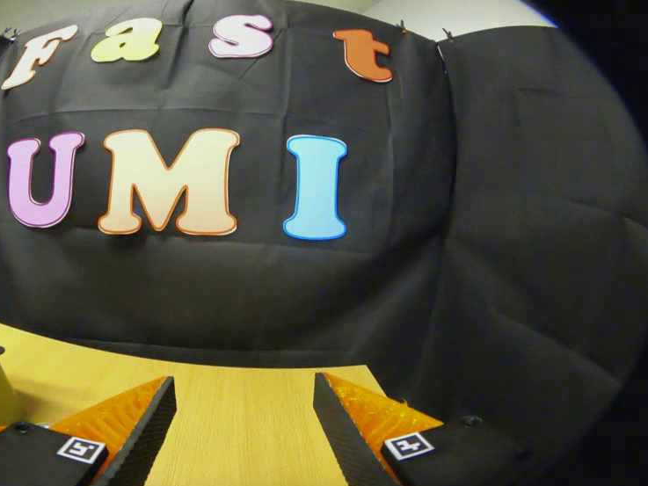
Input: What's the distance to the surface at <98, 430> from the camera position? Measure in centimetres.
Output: Its depth is about 5.6 centimetres.
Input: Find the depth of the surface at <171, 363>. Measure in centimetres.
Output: Approximately 57.7 centimetres.
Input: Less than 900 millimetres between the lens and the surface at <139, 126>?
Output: yes
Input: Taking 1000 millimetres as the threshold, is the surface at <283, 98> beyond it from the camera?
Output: no
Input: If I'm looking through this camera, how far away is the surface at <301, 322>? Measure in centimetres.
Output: About 75.0 centimetres from the camera.
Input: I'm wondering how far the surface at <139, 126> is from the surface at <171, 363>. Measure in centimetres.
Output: approx 66.8 centimetres
